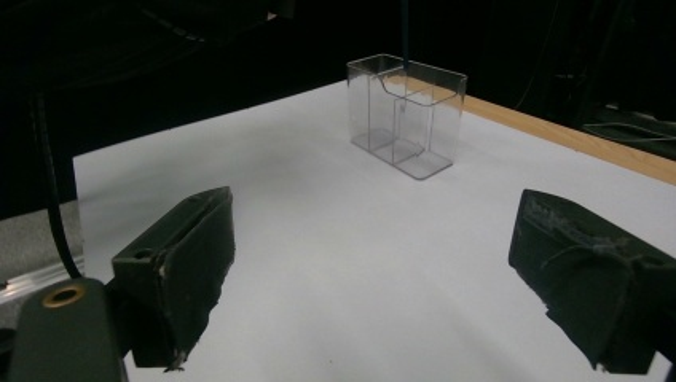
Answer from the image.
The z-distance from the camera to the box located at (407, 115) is 347 millimeters.
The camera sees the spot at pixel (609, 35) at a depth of 1227 millimeters.
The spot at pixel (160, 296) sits 64 millimeters from the camera.
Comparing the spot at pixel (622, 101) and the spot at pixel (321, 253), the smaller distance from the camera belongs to the spot at pixel (321, 253).
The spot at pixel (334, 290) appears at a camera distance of 262 millimeters.
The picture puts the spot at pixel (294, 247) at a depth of 303 millimeters.
